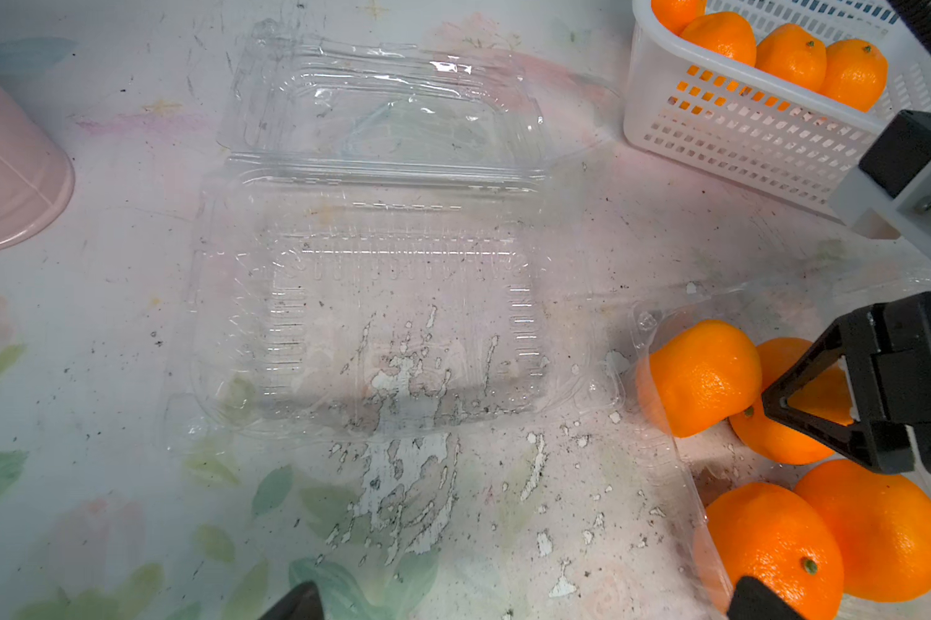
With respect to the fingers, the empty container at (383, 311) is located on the left.
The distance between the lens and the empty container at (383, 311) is 27.3 cm.
